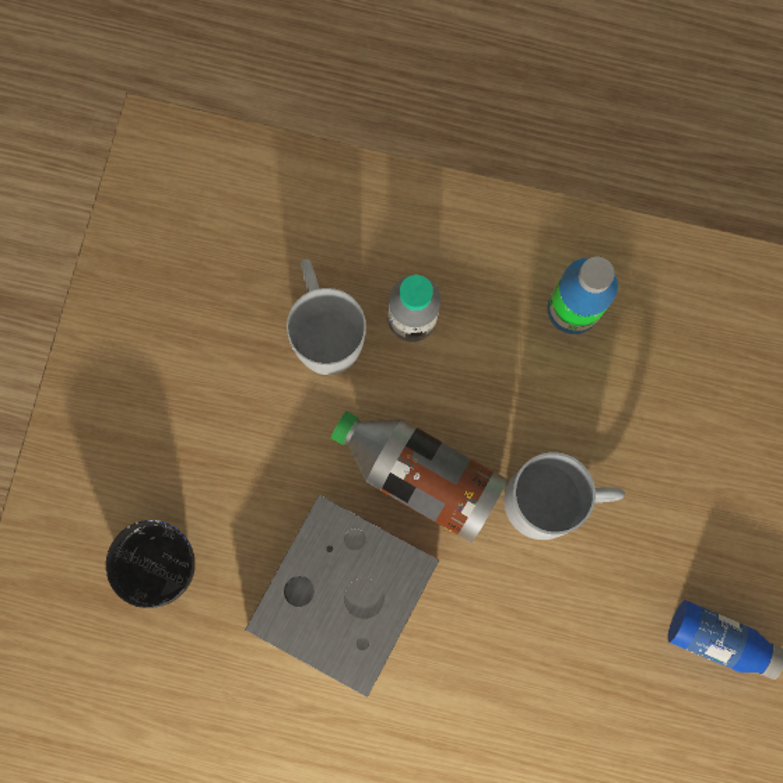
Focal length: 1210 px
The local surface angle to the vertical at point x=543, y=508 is 90°.
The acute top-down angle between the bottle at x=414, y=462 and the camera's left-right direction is 30°.
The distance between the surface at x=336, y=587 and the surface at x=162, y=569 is 6.7 inches.
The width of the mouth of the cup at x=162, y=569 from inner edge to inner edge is 3.0 inches.
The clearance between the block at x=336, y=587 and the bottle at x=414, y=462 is 1.1 inches.
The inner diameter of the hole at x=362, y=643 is 0.5 inches.
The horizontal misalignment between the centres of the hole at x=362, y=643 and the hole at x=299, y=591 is 2.9 inches.
